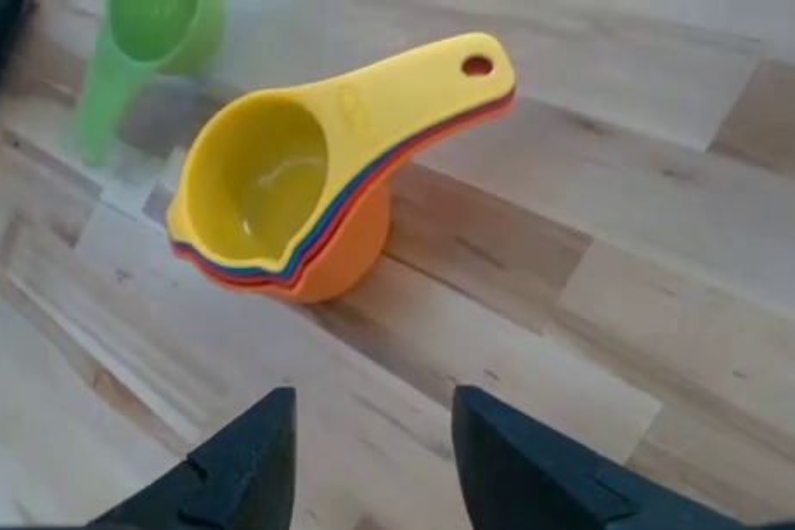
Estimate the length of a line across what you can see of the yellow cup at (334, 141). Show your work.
Real span ≈ 11.6 cm
Edge pixels: (214, 281), (416, 48)
Apparent span = √((416 - 214)² + (281 - 48)²) = 308 px
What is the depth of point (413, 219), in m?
0.254
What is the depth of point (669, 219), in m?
0.208
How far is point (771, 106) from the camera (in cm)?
19.8
